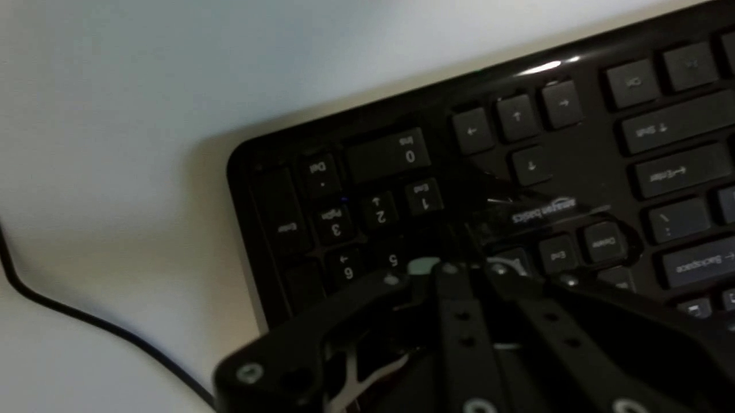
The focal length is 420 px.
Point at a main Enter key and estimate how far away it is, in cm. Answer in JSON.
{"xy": [683, 171], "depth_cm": 17.0}
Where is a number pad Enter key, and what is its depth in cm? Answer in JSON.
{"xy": [283, 211], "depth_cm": 17.4}
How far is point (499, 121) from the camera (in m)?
0.17
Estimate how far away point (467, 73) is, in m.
0.18
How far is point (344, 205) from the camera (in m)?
0.17
